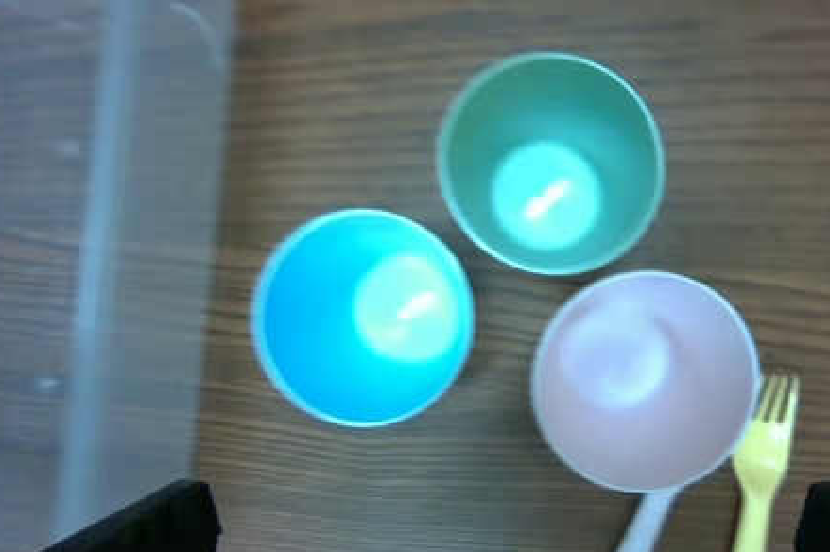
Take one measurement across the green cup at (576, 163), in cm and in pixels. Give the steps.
Real size ≈ 7.7 cm
Opposite edges: (437, 163), (662, 163)
Apparent size = 662 - 437 = 225 px
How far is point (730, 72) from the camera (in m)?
0.29
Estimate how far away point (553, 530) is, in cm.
29.5
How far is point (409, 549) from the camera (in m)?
0.30
